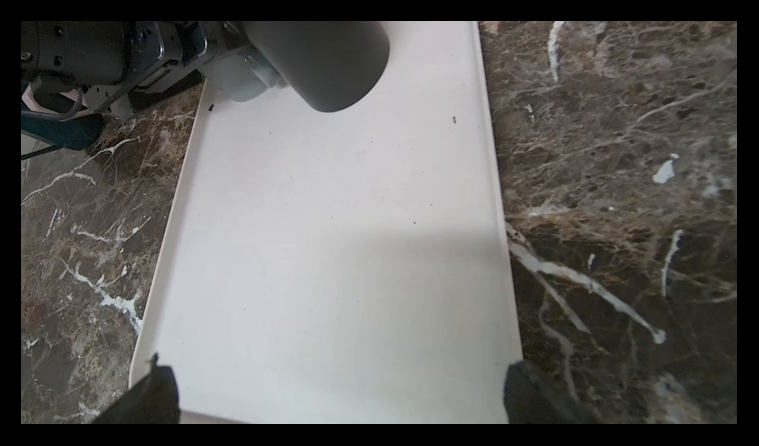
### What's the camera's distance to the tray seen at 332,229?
22.6 centimetres from the camera.

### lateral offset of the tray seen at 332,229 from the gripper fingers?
Just about 0.6 centimetres to the left.

